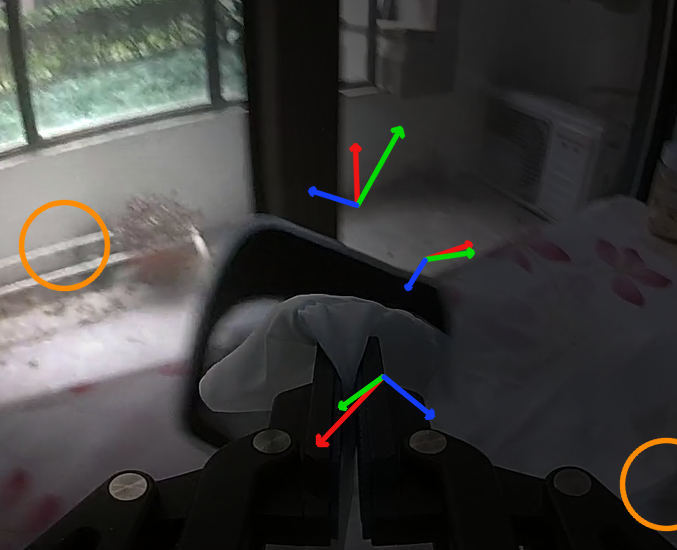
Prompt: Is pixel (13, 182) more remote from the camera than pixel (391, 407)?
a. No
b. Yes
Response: b.

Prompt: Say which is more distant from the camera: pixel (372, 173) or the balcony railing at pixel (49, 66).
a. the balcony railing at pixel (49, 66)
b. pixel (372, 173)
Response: b.

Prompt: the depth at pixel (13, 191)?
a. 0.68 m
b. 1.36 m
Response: b.

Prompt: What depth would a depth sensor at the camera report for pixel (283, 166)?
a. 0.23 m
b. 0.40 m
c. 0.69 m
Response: b.

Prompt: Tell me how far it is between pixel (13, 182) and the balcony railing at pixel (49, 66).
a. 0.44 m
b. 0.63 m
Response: a.

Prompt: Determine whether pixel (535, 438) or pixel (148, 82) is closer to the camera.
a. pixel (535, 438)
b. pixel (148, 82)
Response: a.

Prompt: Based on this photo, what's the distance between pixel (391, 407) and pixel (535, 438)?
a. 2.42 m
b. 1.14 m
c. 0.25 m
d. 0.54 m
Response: c.

